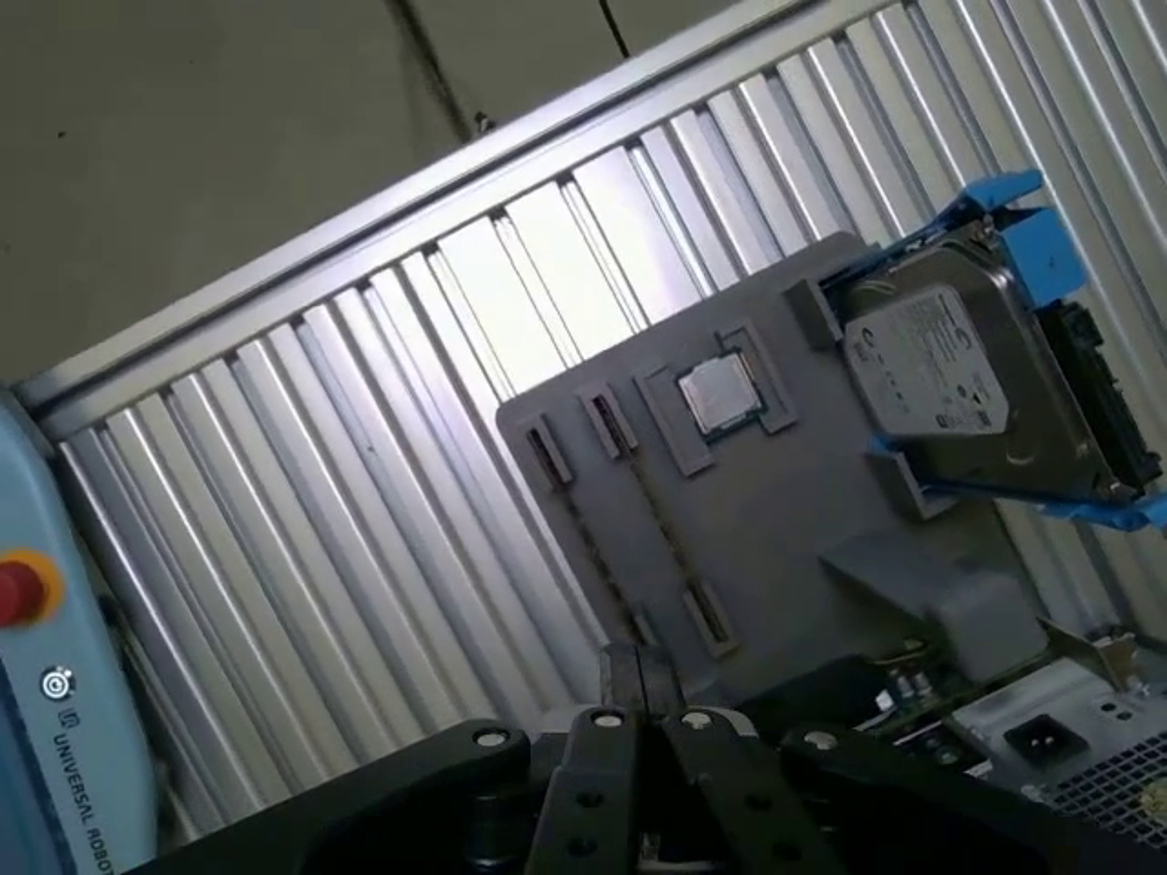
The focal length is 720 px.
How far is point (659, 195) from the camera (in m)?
0.37
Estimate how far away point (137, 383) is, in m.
0.38
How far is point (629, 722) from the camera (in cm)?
11.0
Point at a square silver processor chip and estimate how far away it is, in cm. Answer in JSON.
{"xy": [719, 391], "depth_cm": 35.6}
